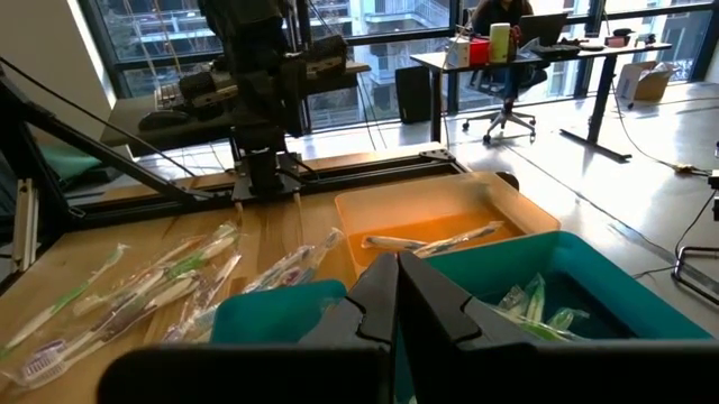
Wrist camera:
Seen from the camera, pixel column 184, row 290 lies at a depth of 1.5 feet.
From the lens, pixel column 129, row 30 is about 9.8 feet away.
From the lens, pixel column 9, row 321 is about 1.4 feet away.
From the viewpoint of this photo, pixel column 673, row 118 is 11.0 feet away.
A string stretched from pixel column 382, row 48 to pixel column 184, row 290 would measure 11.3 feet.
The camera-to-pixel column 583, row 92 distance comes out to 12.6 feet.
